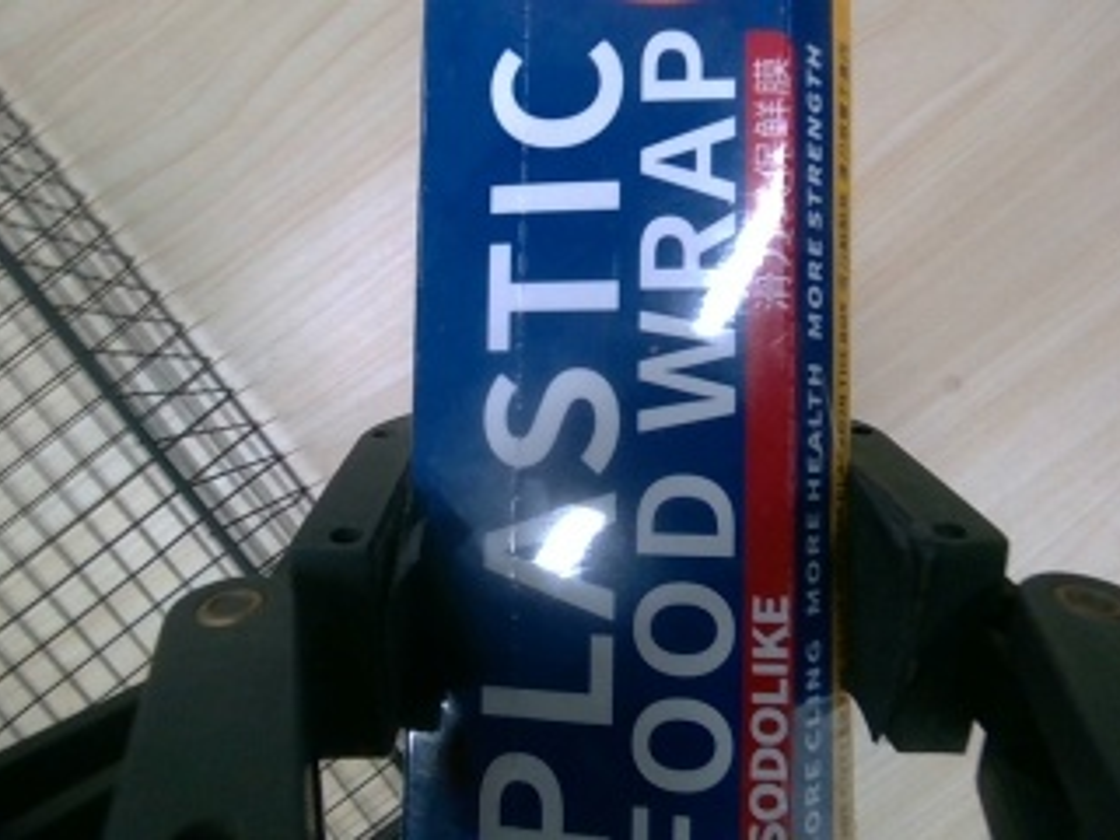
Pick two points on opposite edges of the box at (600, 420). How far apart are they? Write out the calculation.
Physical size: about 4.5 cm
Edges: (414, 420), (845, 420)
Size in pixels = 845 - 414 = 431 px
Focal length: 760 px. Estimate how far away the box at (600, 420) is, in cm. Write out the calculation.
Distance from the camera = focal length * physical size / size in pixels = 760 * 4.5 / 431 = 7.9 cm
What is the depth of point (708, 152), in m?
0.077
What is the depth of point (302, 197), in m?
0.245
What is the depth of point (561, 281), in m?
0.079
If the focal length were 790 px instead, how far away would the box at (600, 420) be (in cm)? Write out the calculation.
Distance from the camera = focal length * physical size / size in pixels = 790 * 4.5 / 431 = 8.2 cm
